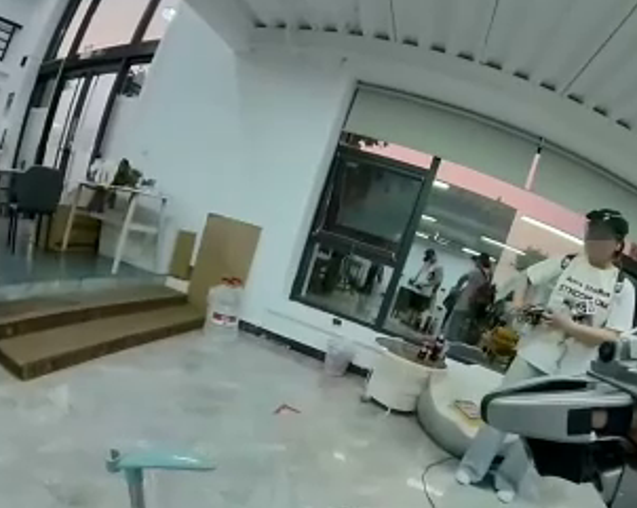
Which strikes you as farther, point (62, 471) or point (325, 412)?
point (325, 412)

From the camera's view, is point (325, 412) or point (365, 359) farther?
point (365, 359)

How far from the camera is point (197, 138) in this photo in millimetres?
3200

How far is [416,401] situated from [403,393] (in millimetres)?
123

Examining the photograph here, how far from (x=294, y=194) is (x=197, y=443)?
221.4 centimetres

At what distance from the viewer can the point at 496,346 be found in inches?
96.32

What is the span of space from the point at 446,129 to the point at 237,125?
1.884 metres

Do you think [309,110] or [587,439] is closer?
[587,439]

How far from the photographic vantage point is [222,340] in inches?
97.45

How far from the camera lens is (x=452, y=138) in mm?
2809

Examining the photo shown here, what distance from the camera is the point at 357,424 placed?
5.648ft

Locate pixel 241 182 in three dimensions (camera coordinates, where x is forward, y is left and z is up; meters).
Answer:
(3.044, 0.701, 0.675)

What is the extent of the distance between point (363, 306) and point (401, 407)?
1.062 m

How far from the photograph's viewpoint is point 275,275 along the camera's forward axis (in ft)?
9.484

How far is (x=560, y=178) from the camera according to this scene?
99.23 inches

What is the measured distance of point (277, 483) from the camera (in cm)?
104.8

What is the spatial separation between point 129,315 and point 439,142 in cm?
290.6

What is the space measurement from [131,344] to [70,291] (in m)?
0.647

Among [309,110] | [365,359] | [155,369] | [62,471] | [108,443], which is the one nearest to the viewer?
[62,471]

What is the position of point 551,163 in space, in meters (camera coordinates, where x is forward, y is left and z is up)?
(2.553, -2.018, 0.940)

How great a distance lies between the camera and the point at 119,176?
100.08 inches

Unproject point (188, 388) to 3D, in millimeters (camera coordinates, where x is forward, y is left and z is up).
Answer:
(1612, 744, -713)

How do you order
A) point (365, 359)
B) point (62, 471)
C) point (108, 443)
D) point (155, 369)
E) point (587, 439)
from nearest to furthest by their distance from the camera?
point (587, 439), point (62, 471), point (108, 443), point (155, 369), point (365, 359)
